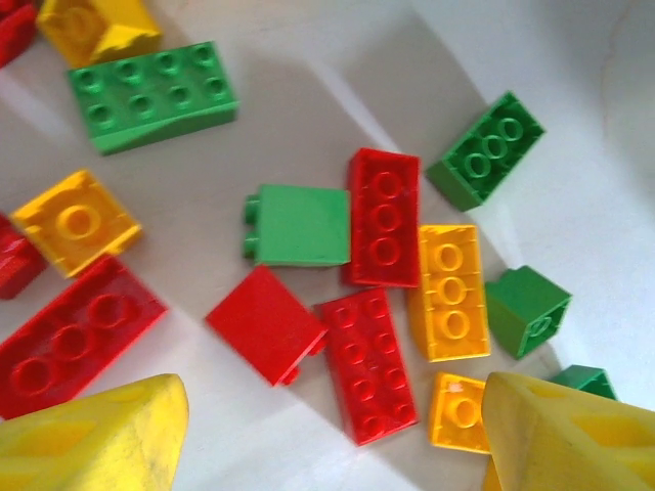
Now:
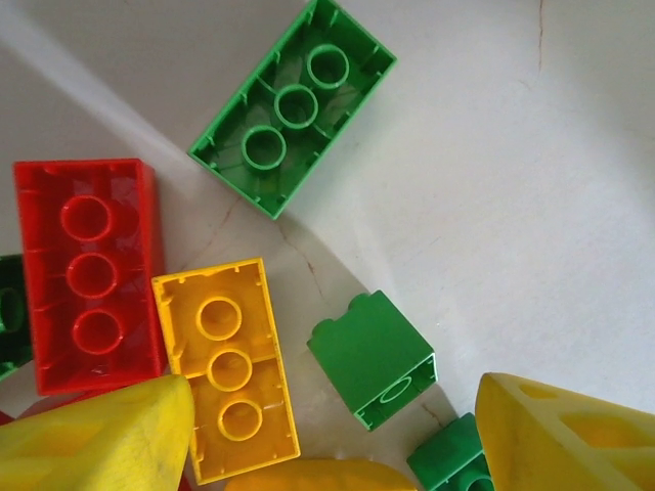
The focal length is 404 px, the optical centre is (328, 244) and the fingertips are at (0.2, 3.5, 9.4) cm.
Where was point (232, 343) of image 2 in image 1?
[454, 274]
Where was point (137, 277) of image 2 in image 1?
[407, 224]
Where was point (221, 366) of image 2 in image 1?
[446, 288]
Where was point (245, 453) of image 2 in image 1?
[457, 347]
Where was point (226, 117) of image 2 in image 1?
[463, 143]
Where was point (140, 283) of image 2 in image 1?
[409, 228]
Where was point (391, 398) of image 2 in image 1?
[536, 333]
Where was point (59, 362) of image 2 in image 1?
[363, 264]
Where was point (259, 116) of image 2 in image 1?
[470, 149]
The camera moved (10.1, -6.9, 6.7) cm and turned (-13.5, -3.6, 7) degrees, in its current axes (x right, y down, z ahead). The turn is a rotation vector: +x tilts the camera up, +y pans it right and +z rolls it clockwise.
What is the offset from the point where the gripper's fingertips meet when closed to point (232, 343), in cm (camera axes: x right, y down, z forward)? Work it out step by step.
Match in image 1: (454, 274)
Lens distortion: small
Corrected for the turn = (454, 274) rotated by (13.5, 3.6, -7) degrees = (482, 160)
Disparity in x = 482 − 232 = 250 px
Pixels from centre = 482 − 328 = 154 px
Depth = (focal length × move right − pixels from centre × move ahead) / disparity = (404 × 10.1 − 154 × 6.7) / 250 = (4080.4 − 1031.8) / 250 = 3048.6 / 250 = 12.2 cm
Right of the camera = (x − centre x) × depth / focal length = (232 − 328) × 12.2 / 404 = -2.9 cm
Down from the camera = (y − centre y) × depth / focal length = (343 − 244) × 12.2 / 404 = 3.0 cm
Offset = (right, down, depth) − fingertips = (-2.9, 3.0, 12.2) − (0.2, 3.5, 9.4) = (-3.1, -0.5, 2.8) cm
Would closing now pinch that exact spot? no
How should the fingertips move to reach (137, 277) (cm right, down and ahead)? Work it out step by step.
Match in image 1: (407, 224)
Lens distortion: small
Corrected for the turn = (407, 224) rotated by (13.5, 3.6, -7) degrees = (429, 113)
Disparity in x = 429 − 137 = 292 px
Pixels from centre = 429 − 328 = 101 px
Depth = (focal length × move right − pixels from centre × move ahead) / disparity = (404 × 10.1 − 101 × 6.7) / 292 = (4080.4 − 676.7) / 292 = 3403.7 / 292 = 11.7 cm
Right of the camera = (x − centre x) × depth / focal length = (137 − 328) × 11.7 / 404 = -5.5 cm
Down from the camera = (y − centre y) × depth / focal length = (277 − 244) × 11.7 / 404 = 1.0 cm
Offset = (right, down, depth) − fingertips = (-5.5, 1.0, 11.7) − (0.2, 3.5, 9.4) = (-5.7, -2.5, 2.3) cm
Would closing now pinch that exact spot? no
